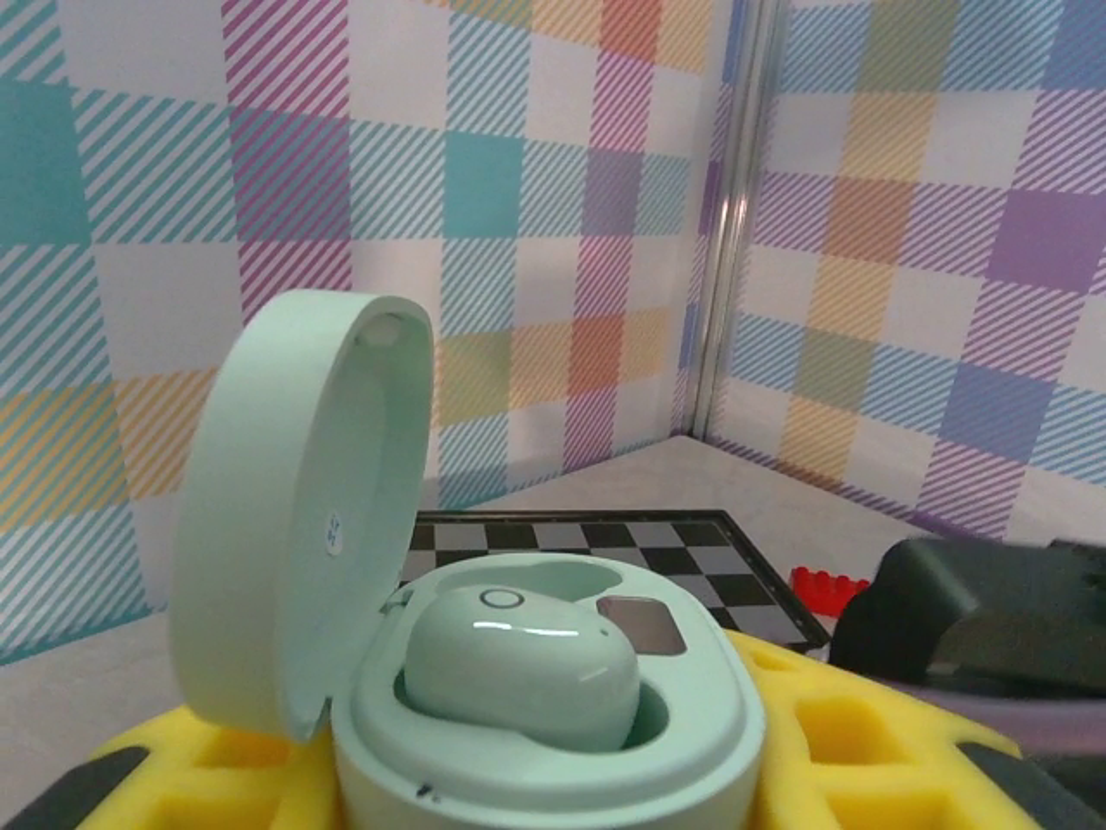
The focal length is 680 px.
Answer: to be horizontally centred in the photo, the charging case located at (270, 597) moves right.
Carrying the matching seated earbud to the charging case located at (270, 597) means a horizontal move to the left in the frame.
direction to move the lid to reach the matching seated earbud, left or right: right
